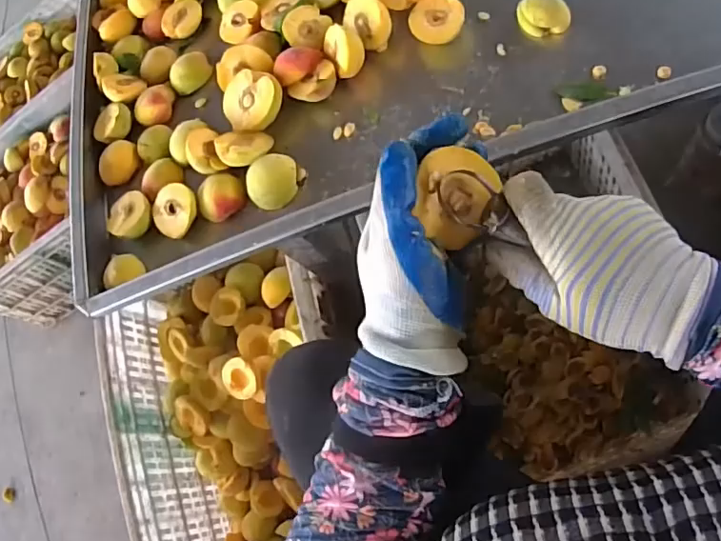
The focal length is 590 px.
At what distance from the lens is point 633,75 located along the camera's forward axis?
0.584 m

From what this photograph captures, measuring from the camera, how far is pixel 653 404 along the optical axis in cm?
78.6

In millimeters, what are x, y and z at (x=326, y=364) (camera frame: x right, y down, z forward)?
(-28, 77, 482)

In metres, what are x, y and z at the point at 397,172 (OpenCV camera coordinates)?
(0.021, -0.058, 0.342)

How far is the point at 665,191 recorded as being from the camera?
0.920 metres

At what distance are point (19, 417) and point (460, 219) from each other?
4.602ft

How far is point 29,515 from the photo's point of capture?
119.2 centimetres

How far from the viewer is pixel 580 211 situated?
31.6 centimetres

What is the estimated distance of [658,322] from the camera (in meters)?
0.300

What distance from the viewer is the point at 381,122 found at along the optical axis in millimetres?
663

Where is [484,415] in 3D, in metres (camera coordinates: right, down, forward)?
(0.190, 0.223, 0.873)

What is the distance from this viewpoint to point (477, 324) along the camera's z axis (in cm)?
91.9

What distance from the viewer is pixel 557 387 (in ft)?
2.610
